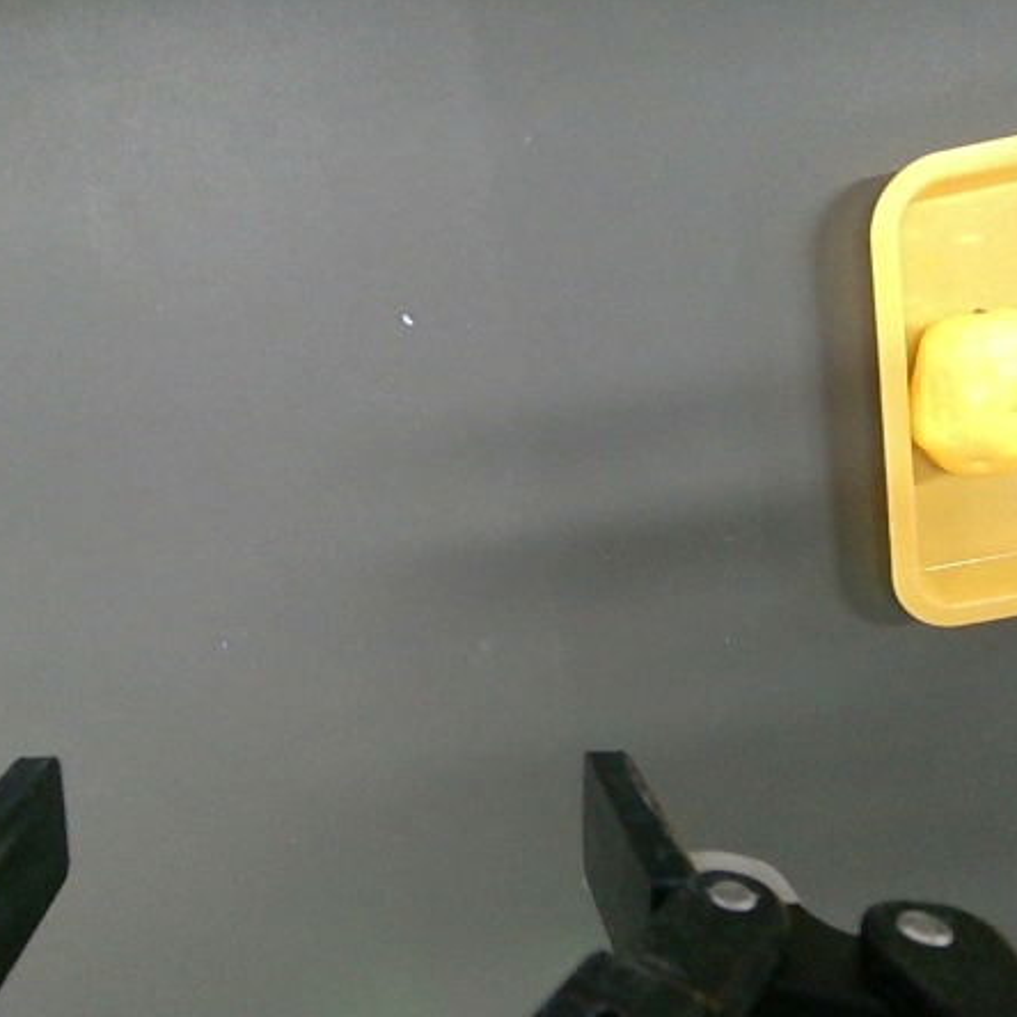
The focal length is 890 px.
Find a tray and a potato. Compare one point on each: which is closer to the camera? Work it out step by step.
Tray: at (997, 580), depth ≈ 51.4 cm
Potato: at (976, 385), depth ≈ 45.2 cm
Comparison: 45.2 < 51.4
Closer: potato
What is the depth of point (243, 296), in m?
0.49
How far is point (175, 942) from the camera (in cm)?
59.6
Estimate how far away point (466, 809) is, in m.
0.57
